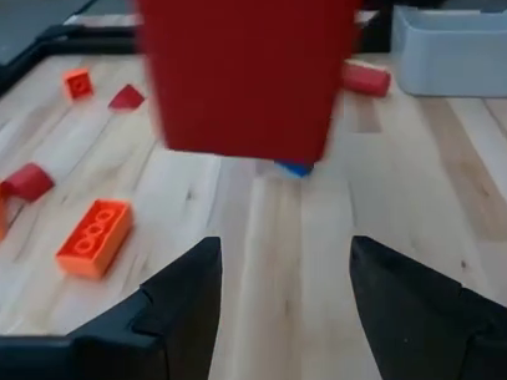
Query: What is the real-world size of the orange block at (85, 257) at its longest?
Result: around 6.9 centimeters
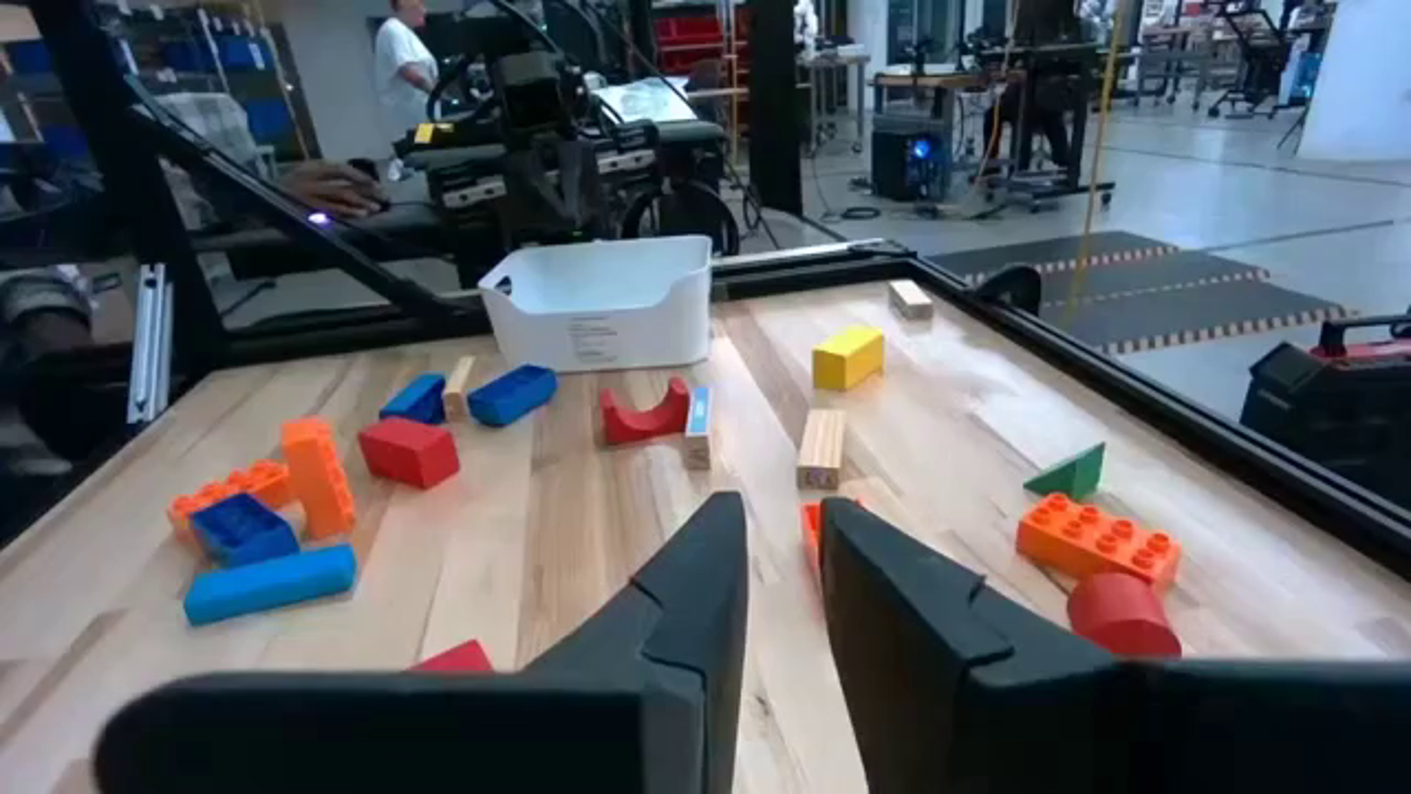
Query: What is the real-world size of the red block at (408, 448) at its longest?
Result: around 6.6 centimeters
